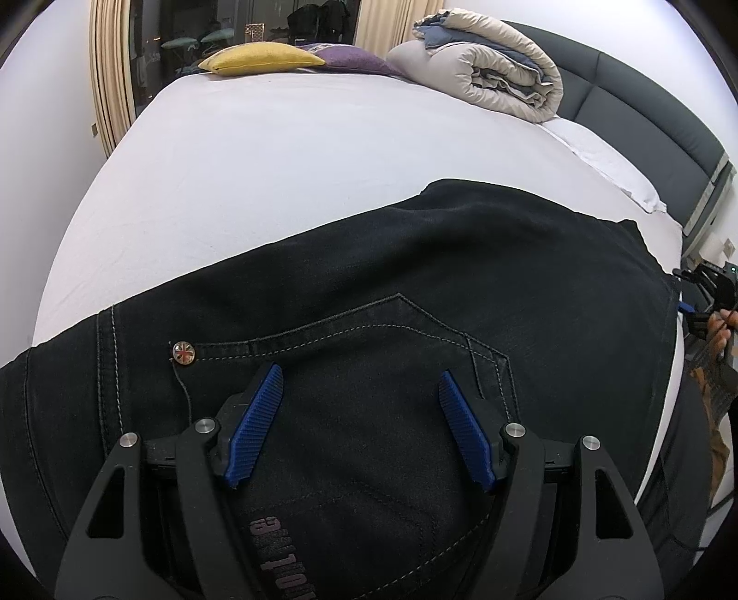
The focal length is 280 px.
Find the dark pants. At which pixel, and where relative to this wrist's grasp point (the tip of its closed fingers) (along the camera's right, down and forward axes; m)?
(415,276), offset (0.033, -0.049, 0.043)

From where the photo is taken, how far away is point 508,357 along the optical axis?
153mm

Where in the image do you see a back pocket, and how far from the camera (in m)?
(369, 351), 0.142 m

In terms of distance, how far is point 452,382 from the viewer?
0.355 feet

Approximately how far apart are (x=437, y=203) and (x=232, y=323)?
17.9 centimetres

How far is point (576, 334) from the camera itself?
0.173 meters

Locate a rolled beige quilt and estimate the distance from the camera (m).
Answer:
(489, 70), 0.834 m

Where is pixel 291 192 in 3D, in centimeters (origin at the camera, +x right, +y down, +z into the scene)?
(-6.0, -9.1, 22.5)

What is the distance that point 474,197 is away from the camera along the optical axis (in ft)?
0.739

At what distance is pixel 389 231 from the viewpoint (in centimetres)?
18.1

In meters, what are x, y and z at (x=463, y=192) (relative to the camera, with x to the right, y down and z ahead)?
(0.090, -0.095, 0.229)

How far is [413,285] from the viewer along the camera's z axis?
0.557 feet

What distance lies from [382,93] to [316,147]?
50.6cm

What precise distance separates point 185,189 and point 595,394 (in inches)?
15.09

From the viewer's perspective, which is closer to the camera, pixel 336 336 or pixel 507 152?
pixel 336 336

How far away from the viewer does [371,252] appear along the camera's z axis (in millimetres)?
170

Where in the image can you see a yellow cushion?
(258, 58)

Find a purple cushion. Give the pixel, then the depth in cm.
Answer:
(354,63), 88.7 cm

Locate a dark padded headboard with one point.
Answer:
(637,105)

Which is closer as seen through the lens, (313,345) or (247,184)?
(313,345)

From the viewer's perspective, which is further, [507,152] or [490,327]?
[507,152]

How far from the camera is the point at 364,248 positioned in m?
0.172

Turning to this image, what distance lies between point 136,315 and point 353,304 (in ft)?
0.422
